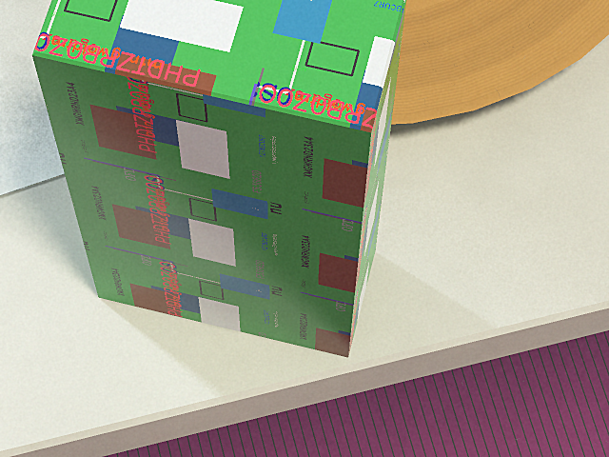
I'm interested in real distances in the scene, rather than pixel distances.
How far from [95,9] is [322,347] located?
0.580 ft

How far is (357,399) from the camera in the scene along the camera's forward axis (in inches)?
56.22

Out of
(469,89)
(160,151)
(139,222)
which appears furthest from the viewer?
(469,89)

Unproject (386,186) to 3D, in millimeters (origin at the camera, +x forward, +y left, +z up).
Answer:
(600, -29, 15)

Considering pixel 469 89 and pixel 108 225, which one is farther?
pixel 469 89

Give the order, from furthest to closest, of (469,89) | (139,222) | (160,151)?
(469,89), (139,222), (160,151)

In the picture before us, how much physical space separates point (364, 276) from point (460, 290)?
0.043 metres

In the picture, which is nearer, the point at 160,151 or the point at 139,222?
the point at 160,151

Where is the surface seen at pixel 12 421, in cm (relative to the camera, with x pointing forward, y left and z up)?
(56.5, 9.6, -6.3)

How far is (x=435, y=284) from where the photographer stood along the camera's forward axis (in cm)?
58.6

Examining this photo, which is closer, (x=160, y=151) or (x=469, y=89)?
(x=160, y=151)

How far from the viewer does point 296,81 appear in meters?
0.426

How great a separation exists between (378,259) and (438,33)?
87mm

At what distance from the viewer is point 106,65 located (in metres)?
0.427

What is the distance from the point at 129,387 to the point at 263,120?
168 mm

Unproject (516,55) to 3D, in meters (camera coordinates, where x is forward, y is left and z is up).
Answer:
(0.600, -0.074, 0.060)

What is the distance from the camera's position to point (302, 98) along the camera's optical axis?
42.4 centimetres

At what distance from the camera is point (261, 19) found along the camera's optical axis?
433 millimetres

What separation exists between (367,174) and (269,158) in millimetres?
26

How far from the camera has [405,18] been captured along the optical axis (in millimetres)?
620

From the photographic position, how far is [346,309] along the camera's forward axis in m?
0.534

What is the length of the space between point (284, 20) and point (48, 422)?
19.3 centimetres

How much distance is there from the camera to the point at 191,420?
57.7 cm
